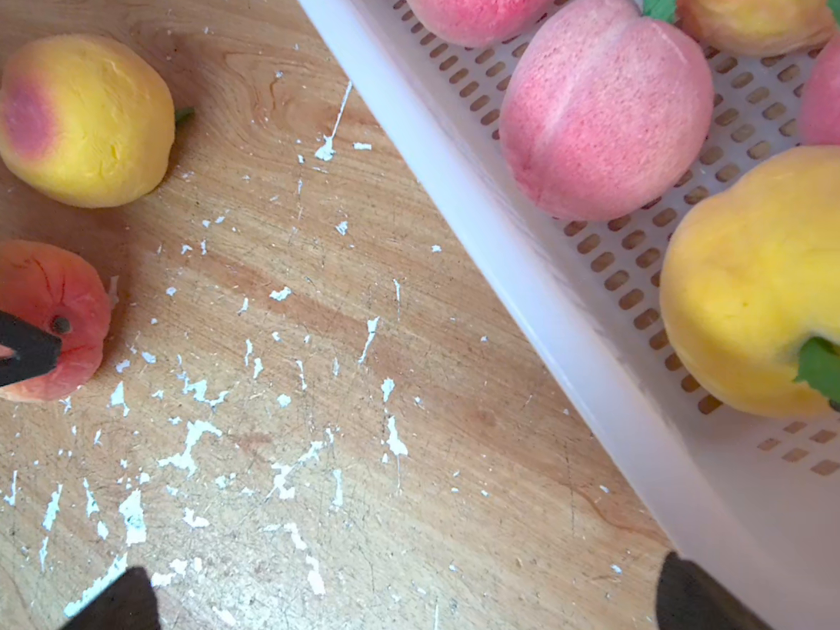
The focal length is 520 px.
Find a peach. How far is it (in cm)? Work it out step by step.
Location: (606, 108)
Endpoints: (521, 60), (686, 169)
Size in the image = √((686 − 521)² + (169 − 60)²) = 198 px
Real size ≈ 6.9 cm
Depth = focal length × real size ÷ size in the image = 520 × 6.9 ÷ 198 = 18.1 cm
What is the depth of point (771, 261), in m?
0.143
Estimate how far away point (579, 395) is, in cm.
12.0
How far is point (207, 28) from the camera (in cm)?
32.1
